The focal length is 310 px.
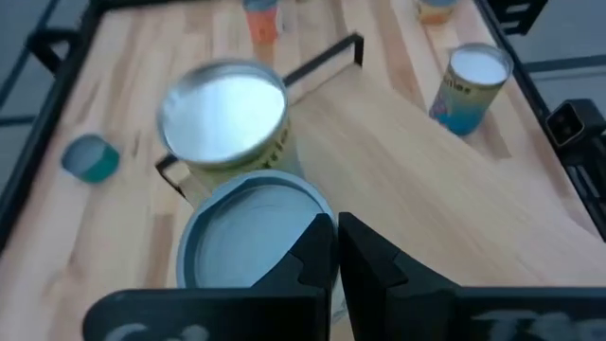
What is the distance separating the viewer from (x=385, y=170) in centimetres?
23.8

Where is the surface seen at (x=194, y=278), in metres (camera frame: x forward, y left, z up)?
(0.121, 0.044, -0.042)

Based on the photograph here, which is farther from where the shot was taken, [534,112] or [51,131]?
[51,131]

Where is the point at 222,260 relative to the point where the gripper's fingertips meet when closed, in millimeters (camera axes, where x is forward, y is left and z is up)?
(11, 43, -15)

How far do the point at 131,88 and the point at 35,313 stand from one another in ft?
1.157

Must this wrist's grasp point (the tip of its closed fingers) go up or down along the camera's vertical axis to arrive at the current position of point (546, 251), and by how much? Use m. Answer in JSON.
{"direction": "down", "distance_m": 0.032}

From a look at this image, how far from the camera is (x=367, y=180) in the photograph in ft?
0.773

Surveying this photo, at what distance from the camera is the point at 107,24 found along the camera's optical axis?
0.623m

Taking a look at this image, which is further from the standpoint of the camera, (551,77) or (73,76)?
(551,77)

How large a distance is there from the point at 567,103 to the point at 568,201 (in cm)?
11.7

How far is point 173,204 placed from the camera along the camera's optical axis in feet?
1.348

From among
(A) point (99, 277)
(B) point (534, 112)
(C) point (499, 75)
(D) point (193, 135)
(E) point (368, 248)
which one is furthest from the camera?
(B) point (534, 112)

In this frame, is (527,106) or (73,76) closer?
(527,106)

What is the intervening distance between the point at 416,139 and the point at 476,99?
0.534 ft

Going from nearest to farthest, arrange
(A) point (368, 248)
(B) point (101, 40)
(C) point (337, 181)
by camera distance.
(A) point (368, 248)
(C) point (337, 181)
(B) point (101, 40)

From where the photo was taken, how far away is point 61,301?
0.361 m

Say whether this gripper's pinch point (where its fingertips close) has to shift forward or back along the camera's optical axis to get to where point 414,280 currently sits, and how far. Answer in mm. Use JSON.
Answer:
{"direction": "back", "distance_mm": 49}

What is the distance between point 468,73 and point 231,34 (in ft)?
1.378

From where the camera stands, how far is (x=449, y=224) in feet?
0.702

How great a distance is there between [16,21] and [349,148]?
3.083 metres

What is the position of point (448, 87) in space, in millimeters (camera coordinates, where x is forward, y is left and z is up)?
(368, -171, 104)

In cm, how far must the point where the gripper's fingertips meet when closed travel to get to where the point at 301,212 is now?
1.7

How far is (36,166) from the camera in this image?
45.7 centimetres

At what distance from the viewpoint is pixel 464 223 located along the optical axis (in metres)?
0.213

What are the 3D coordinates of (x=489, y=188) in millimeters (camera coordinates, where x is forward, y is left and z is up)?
(224, -134, -11)

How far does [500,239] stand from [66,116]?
2.050ft

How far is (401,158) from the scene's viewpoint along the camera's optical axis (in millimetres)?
242
